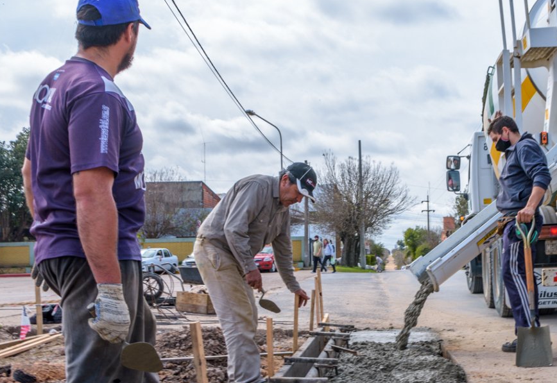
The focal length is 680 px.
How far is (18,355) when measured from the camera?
7.19 meters

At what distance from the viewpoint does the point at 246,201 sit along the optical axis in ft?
16.3

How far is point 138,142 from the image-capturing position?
2.68m

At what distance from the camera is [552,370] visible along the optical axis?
17.2 ft

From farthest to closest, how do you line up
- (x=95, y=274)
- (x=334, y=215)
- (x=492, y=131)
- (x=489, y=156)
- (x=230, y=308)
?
(x=334, y=215) → (x=489, y=156) → (x=492, y=131) → (x=230, y=308) → (x=95, y=274)

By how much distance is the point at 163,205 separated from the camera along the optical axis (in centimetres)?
5422

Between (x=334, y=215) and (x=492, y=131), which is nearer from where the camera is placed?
(x=492, y=131)

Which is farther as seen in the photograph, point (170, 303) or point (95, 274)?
point (170, 303)

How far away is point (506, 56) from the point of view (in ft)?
24.4

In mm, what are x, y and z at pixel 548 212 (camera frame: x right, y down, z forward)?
(3481, 273, 8726)

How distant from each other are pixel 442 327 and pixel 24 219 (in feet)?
154

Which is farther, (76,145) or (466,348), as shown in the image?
(466,348)

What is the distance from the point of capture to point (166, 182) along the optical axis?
55.0 meters

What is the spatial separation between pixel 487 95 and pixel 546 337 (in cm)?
581

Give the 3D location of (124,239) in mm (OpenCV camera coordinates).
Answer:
(-595, 186, 2607)

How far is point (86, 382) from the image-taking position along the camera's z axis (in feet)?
8.04

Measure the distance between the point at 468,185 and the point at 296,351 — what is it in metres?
8.35

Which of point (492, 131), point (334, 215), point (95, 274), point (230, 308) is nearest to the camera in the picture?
point (95, 274)

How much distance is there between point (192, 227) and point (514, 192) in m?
51.0

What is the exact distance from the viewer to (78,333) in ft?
8.02

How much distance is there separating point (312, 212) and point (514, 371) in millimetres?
48042

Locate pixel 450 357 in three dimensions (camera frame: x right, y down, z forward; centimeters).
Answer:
(158, 153, 622)

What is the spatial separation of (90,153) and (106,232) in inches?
11.1
